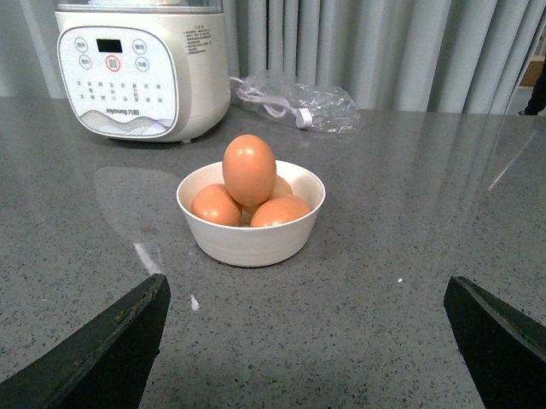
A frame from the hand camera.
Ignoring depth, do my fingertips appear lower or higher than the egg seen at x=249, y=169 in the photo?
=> lower
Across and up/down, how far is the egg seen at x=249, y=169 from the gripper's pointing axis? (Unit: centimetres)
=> left: 3cm / down: 3cm
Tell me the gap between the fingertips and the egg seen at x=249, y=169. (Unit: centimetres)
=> 16cm
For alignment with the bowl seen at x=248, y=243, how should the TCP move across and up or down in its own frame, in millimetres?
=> left: 26mm / down: 71mm
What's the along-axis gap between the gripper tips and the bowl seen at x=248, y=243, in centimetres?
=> 12cm
